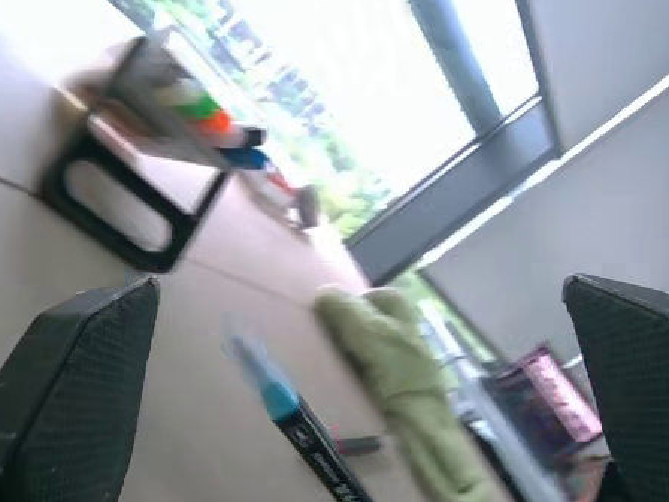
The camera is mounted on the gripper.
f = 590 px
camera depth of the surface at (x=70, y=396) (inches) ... 2.6
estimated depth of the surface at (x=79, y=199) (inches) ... 10.8
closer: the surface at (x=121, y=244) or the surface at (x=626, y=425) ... surface at (x=626, y=425)
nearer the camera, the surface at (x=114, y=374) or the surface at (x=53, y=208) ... surface at (x=114, y=374)
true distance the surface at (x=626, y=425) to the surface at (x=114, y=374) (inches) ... 2.8
